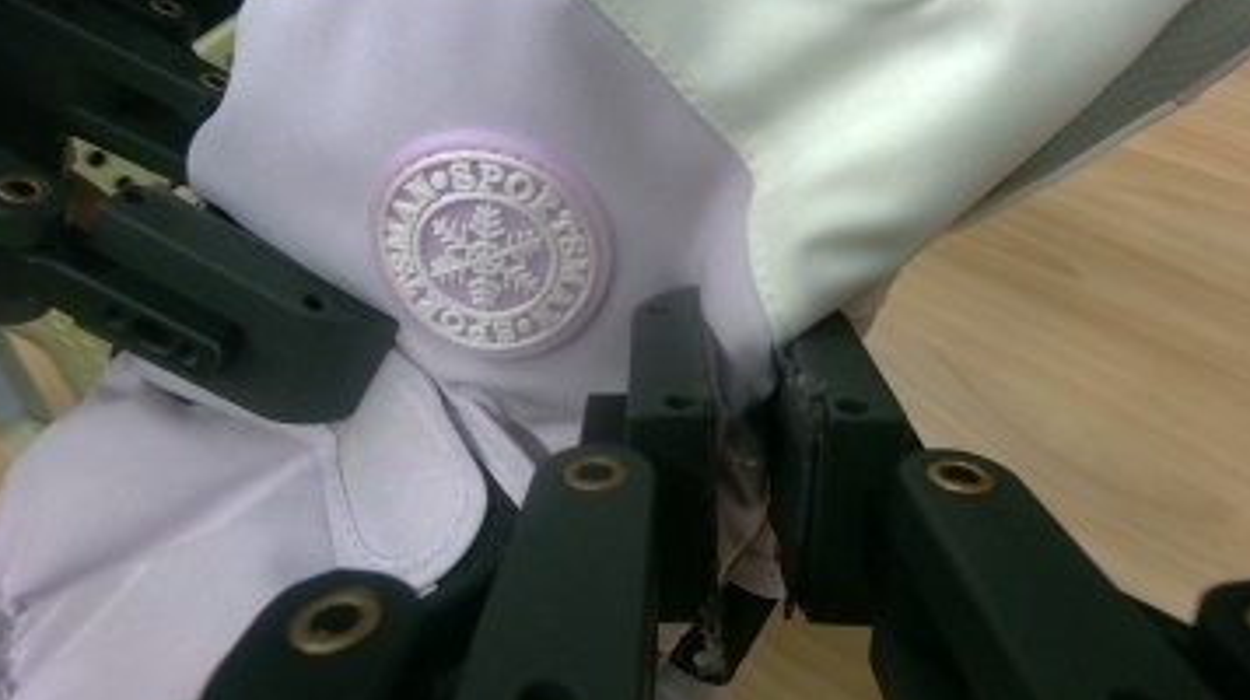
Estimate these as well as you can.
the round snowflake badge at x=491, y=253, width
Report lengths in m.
0.029 metres.
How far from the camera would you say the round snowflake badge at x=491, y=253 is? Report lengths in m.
0.094 metres.
